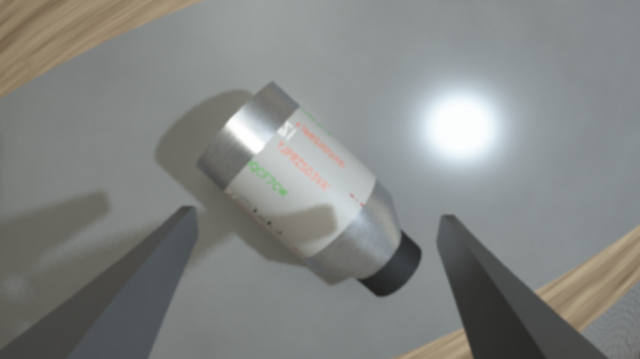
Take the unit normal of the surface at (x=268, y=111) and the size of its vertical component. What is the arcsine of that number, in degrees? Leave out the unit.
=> 58
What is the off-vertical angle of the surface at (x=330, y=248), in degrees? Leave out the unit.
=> 65
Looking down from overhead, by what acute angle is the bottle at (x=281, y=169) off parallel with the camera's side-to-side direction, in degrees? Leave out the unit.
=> 43
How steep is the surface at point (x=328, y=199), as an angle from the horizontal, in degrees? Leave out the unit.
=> 9
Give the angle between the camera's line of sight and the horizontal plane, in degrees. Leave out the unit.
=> 81
